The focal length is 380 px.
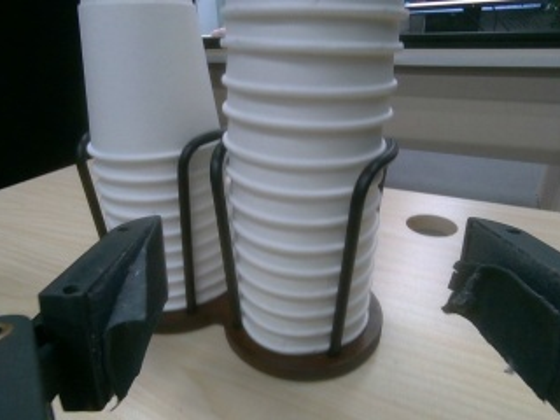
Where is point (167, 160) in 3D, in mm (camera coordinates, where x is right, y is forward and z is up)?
(-63, 213, 28)

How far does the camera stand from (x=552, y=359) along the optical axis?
70 mm

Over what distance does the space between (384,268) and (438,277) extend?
0.042 metres

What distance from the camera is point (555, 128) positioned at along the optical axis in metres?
1.300

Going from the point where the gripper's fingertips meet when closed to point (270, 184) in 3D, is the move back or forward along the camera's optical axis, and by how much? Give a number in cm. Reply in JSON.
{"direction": "forward", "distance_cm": 6.7}

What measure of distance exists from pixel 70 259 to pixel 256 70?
277mm

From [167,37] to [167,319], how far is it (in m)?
0.174

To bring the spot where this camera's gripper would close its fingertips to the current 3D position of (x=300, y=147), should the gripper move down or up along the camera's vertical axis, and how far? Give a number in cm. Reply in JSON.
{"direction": "up", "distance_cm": 3.4}

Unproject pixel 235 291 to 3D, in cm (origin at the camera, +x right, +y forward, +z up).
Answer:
(-2.7, 23.1, -4.9)

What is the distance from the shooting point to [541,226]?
1.230 ft

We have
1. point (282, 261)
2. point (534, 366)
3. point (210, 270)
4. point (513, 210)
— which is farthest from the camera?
point (513, 210)

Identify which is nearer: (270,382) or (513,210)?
(270,382)

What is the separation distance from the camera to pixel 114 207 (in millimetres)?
232

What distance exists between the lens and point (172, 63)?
206mm

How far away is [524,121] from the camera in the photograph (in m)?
1.331

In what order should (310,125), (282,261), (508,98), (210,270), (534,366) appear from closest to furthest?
(534,366) < (310,125) < (282,261) < (210,270) < (508,98)

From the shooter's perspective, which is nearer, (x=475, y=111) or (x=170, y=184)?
(x=170, y=184)

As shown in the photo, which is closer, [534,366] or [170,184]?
[534,366]

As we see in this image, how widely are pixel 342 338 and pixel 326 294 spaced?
0.033 m

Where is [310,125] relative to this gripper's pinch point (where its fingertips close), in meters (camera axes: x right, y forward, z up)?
(0.005, 0.050, 0.043)

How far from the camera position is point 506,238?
8.4 cm

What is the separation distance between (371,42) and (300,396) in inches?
7.19

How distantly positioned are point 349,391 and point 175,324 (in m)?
0.119

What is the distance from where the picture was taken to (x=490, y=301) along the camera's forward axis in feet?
0.283

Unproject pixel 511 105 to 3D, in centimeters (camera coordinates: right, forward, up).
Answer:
(80.8, 132.7, 36.3)

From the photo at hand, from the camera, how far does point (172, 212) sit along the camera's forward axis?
0.747 feet

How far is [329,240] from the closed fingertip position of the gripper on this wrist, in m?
0.078
